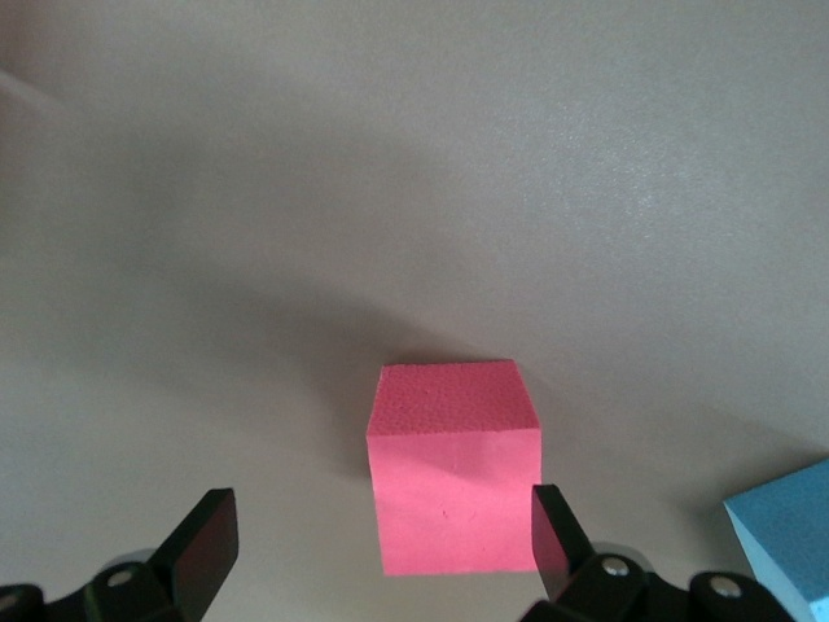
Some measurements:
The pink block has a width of 5.9 centimetres.
